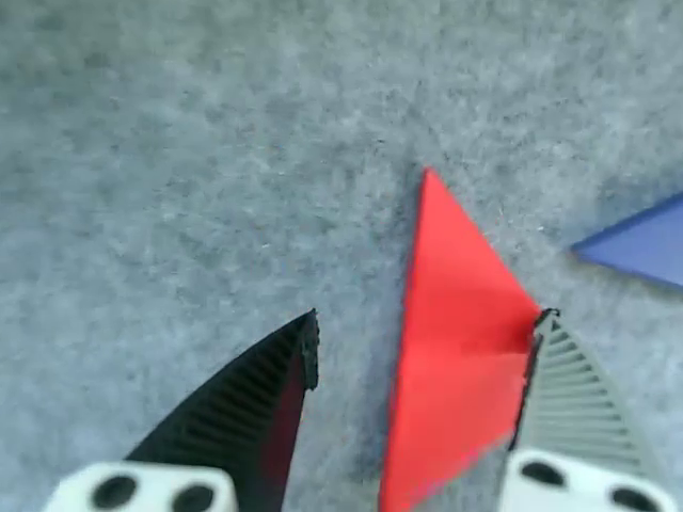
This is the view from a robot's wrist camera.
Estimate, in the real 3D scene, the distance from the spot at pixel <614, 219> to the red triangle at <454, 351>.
Approximately 2.0 inches.
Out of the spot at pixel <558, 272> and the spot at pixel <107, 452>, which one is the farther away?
It would be the spot at pixel <107, 452>.
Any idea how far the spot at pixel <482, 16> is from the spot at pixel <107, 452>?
I'd say 6.4 inches.
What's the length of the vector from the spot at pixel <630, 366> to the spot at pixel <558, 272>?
~1.2 inches
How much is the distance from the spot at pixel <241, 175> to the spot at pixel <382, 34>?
It's about 2.0 inches.
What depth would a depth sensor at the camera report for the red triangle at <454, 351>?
5.0 inches or so.
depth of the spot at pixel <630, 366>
Looks like 5.0 inches.
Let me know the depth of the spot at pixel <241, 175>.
The depth is 5.1 inches.
